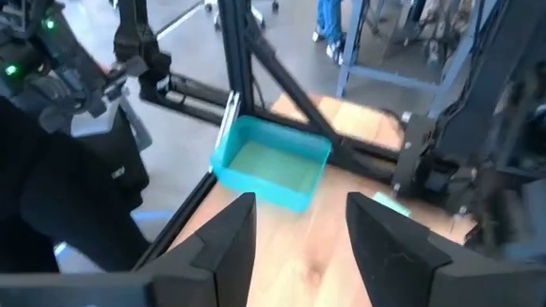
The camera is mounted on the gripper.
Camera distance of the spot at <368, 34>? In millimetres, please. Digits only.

2133

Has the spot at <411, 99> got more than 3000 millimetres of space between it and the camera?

no

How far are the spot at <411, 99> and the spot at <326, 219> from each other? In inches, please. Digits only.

64.8

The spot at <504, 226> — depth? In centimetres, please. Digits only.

21.9

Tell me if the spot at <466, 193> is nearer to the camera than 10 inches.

no

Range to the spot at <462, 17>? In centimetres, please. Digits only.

195.6

